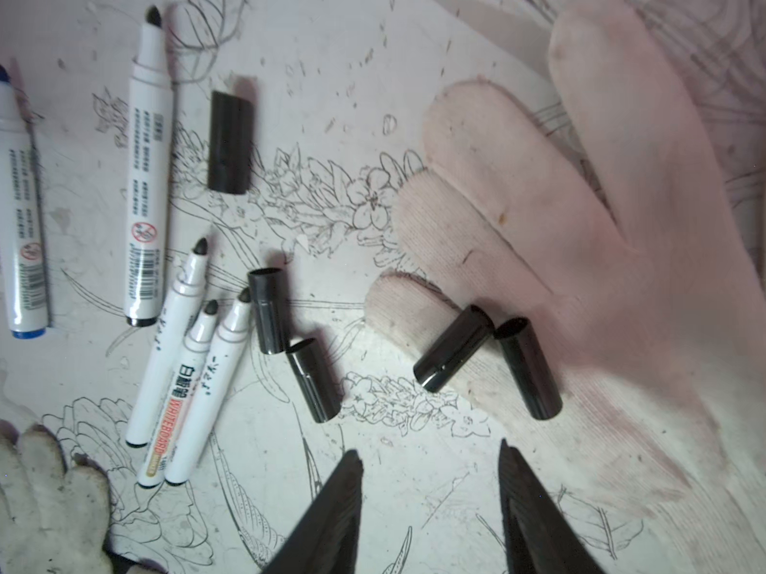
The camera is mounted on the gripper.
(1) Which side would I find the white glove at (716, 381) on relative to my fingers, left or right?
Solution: right
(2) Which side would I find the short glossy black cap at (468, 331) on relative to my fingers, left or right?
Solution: right
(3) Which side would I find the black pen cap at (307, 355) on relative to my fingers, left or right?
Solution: left
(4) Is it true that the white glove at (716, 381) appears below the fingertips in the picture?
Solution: no
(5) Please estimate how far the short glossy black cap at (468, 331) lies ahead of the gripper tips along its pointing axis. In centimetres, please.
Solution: 3.6 centimetres
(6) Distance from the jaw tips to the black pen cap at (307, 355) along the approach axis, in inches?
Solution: 2.0 inches
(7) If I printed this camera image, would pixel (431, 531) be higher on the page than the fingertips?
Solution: no
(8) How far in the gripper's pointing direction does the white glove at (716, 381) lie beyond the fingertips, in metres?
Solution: 0.025 metres
